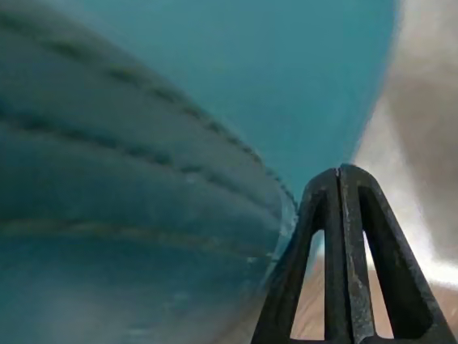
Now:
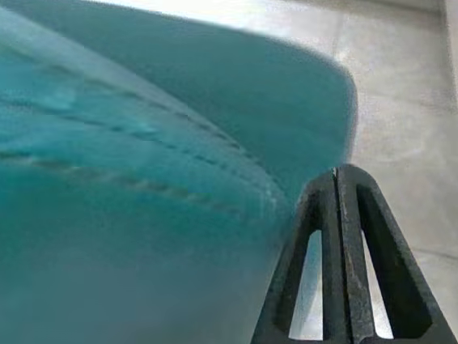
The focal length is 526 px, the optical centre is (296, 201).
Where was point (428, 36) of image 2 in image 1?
out of view
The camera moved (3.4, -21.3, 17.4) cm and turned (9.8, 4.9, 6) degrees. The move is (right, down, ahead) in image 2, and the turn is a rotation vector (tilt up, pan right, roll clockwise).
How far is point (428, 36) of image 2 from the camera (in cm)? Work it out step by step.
Same point in image 1: out of view, so can't triangulate
Estimated depth ≈ 188.0 cm
